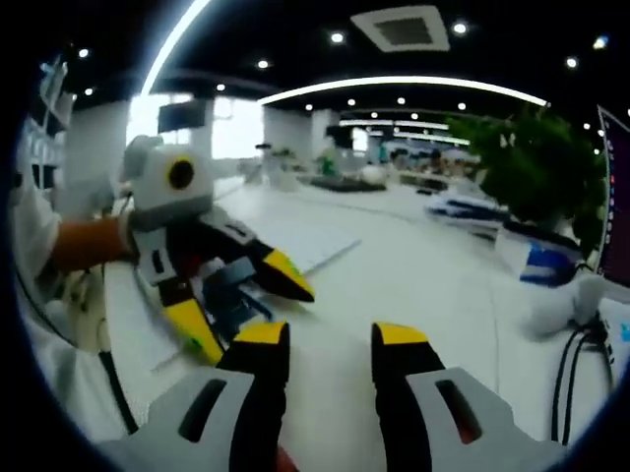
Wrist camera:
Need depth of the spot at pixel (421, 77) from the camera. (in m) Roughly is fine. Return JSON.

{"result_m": 2.75}

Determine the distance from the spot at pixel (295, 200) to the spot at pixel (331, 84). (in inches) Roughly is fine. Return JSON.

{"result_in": 172}

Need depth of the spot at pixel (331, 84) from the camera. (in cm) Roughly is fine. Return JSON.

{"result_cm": 370}

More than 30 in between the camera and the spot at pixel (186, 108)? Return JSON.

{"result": true}

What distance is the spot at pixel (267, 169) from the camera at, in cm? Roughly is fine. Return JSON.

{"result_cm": 79}

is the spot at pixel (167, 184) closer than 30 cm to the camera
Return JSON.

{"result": true}

